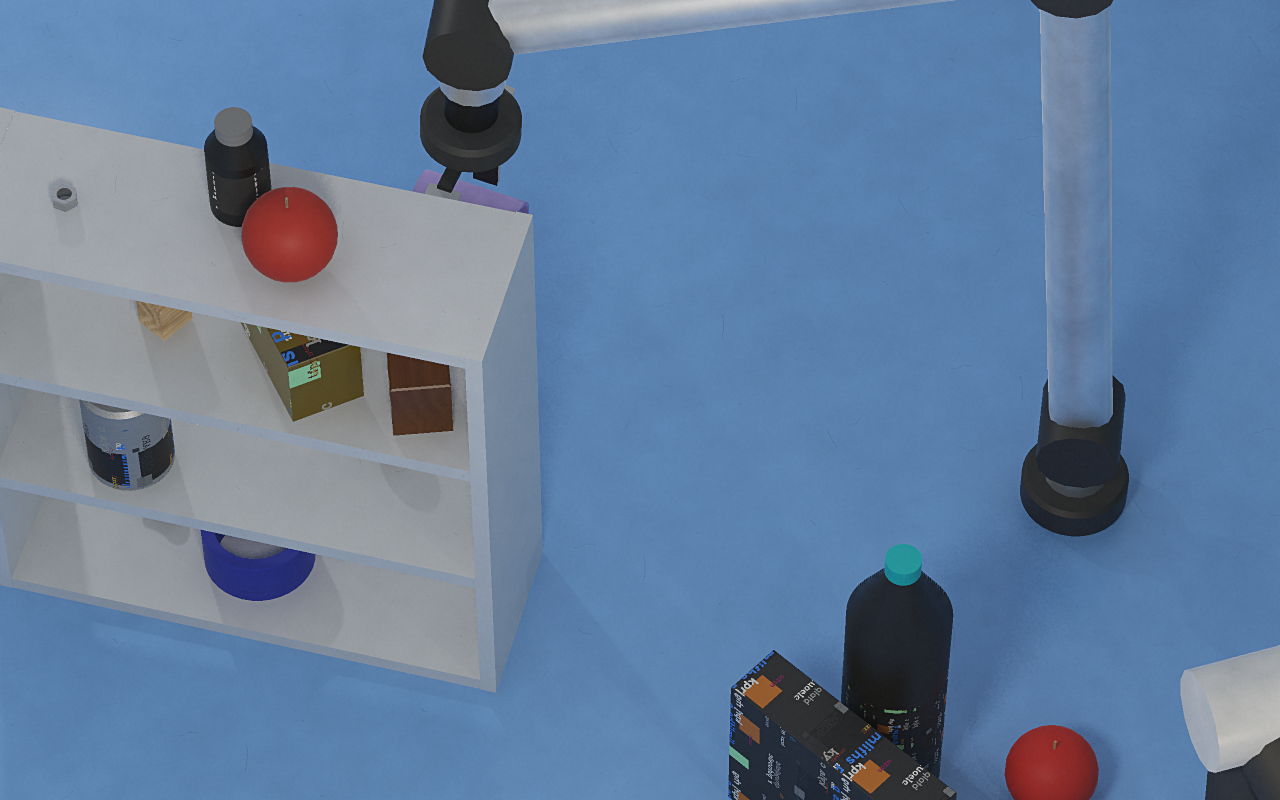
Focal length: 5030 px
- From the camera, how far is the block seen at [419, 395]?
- 408 centimeters
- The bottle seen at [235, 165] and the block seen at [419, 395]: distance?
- 25 centimeters
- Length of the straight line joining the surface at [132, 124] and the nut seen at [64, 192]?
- 67 centimeters
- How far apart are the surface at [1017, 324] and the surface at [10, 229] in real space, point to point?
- 101 centimeters
